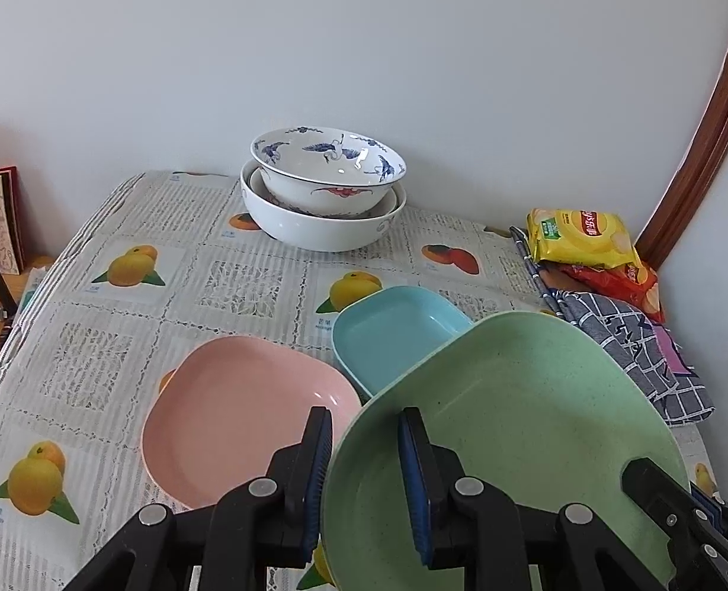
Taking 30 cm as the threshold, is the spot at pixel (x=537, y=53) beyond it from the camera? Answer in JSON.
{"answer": true}
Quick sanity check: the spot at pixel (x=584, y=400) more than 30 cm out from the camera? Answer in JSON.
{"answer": false}
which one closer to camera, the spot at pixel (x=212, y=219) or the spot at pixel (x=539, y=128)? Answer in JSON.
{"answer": "spot at pixel (x=212, y=219)"}
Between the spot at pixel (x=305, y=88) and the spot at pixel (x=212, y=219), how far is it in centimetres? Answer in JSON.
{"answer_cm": 21.8}
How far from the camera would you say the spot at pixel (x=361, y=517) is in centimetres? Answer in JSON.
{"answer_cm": 10.3}
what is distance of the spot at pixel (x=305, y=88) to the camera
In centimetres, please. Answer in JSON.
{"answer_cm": 43.8}
